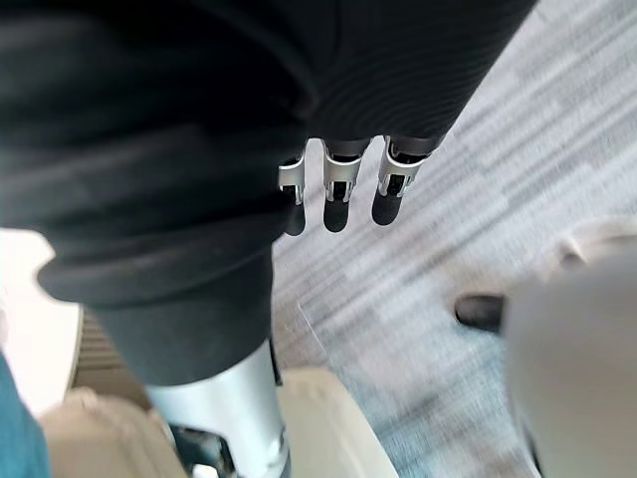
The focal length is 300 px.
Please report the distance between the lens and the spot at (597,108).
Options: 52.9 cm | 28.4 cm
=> 52.9 cm
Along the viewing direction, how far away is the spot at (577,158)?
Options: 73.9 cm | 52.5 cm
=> 52.5 cm
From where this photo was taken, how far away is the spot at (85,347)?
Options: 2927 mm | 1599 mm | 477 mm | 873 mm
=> 477 mm
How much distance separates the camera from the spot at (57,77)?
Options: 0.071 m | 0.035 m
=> 0.035 m
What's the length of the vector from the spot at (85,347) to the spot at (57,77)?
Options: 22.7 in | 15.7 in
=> 22.7 in
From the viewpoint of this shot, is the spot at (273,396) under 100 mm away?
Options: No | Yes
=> Yes
